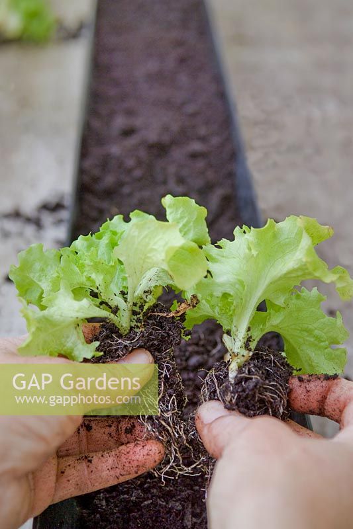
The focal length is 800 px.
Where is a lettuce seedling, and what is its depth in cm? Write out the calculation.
Position in the image: (108, 276)
Edge pixels: (27, 320), (204, 223)
Apparent size = √((204 - 27)² + (320 - 223)²) = 202 px
True size ≈ 7.7 cm
Depth = focal length × true size / apparent size = 800 × 7.7 / 202 = 30.5 cm
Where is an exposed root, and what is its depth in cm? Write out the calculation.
Position in the image: (168, 391)
Edge pixels: (146, 314), (189, 474)
Apparent size = √((189 - 146)² + (474 - 314)²) = 166 px
True size ≈ 6.6 cm
Depth = focal length × true size / apparent size = 800 × 6.6 / 166 = 31.8 cm
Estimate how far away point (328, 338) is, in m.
0.313
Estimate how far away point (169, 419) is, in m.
0.316
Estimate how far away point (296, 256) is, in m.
0.283
